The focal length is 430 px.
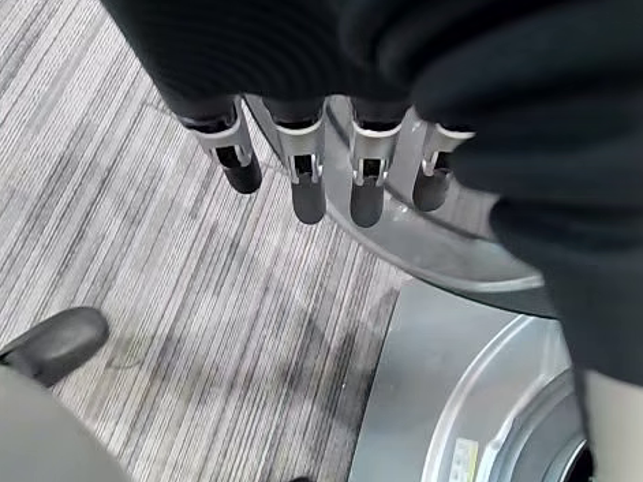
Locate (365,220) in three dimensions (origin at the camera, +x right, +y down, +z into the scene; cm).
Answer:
(2.1, -0.9, 19.7)

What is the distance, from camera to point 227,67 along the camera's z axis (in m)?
0.078

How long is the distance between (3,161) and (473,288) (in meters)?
0.527

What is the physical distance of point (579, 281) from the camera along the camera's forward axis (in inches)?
2.14

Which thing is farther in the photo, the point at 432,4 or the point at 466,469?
the point at 466,469

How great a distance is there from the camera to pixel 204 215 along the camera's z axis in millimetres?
559

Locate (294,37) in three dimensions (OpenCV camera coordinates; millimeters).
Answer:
(-4, -32, 70)

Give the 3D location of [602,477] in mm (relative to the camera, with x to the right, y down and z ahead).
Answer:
(48, 40, 68)

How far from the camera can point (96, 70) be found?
55.9cm

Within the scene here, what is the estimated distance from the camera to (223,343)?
533 mm

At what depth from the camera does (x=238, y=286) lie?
0.553 m

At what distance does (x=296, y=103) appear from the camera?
10.6cm

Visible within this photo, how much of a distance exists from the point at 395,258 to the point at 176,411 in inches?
13.76

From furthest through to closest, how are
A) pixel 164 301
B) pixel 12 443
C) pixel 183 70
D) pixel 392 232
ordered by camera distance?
pixel 164 301, pixel 392 232, pixel 12 443, pixel 183 70

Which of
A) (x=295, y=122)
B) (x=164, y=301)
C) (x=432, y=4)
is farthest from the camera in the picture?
(x=164, y=301)

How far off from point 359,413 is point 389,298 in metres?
0.169

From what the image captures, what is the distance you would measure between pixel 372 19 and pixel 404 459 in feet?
1.455

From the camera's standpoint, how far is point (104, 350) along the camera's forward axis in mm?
492

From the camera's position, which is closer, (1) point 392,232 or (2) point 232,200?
(1) point 392,232

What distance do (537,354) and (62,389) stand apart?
0.487 metres

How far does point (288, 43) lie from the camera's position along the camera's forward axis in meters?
0.071

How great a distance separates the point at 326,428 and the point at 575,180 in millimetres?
569

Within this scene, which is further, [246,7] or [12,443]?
[12,443]
